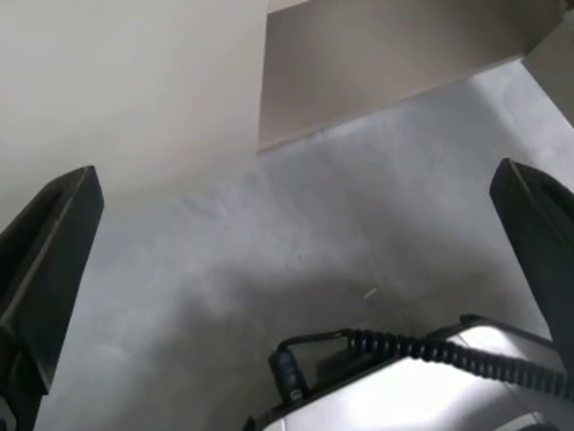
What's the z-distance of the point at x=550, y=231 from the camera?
around 105 mm
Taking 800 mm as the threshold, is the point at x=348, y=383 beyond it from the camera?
no
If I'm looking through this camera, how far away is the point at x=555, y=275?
around 104 mm
